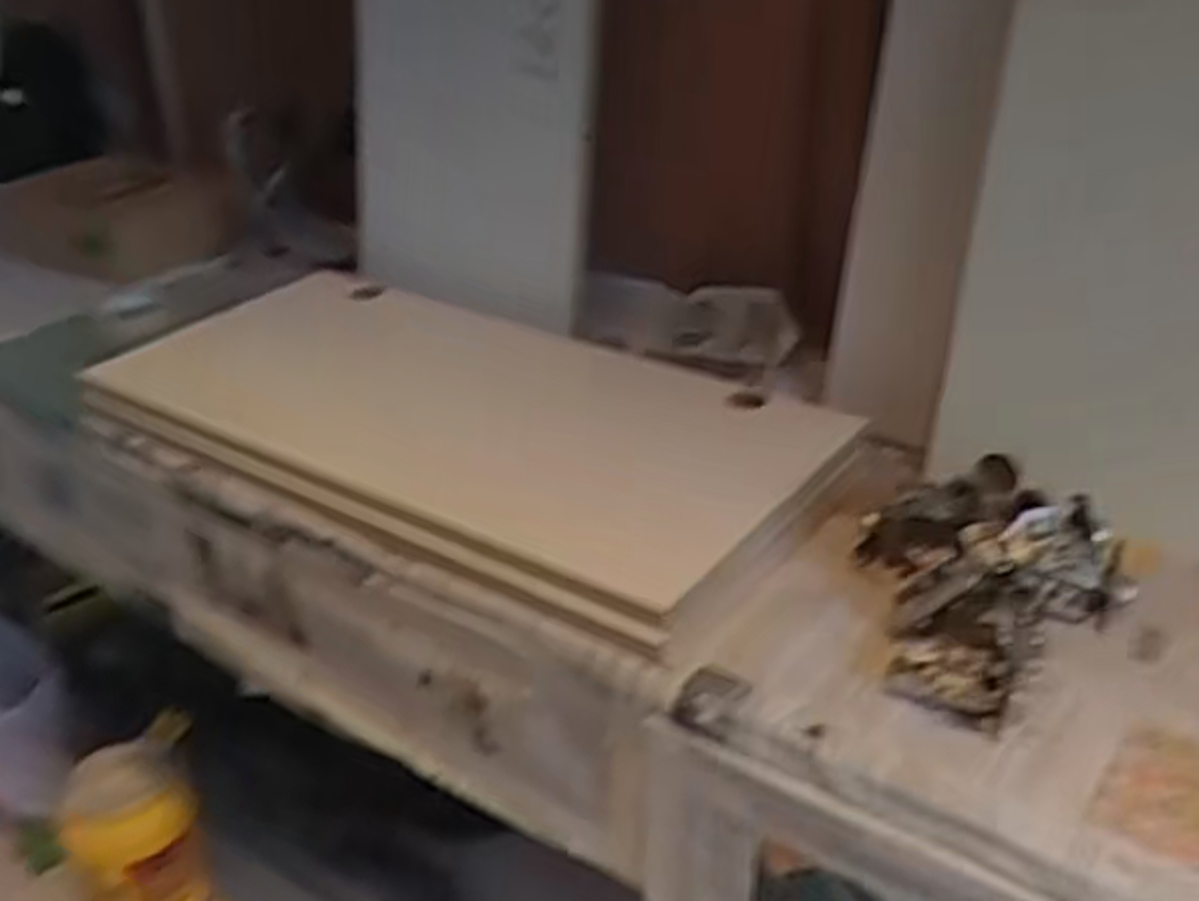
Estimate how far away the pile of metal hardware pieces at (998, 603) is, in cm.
79.2
